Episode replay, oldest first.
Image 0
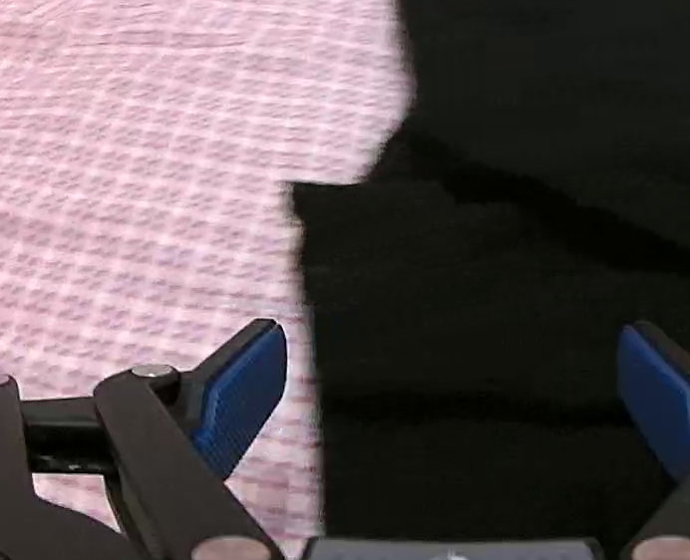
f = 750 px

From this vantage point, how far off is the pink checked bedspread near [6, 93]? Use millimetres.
293 millimeters
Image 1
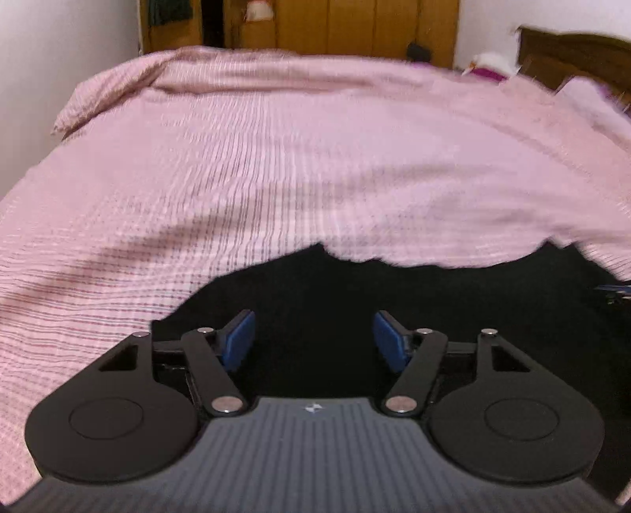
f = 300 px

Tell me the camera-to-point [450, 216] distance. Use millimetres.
270 millimeters
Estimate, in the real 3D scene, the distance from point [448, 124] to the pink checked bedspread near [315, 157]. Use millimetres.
322 millimeters
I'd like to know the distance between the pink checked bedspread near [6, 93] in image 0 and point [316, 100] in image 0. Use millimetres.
136 millimeters
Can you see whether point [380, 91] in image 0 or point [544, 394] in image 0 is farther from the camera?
point [380, 91] in image 0
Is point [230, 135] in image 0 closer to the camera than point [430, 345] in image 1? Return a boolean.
false
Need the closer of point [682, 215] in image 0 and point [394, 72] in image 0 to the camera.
point [682, 215] in image 0
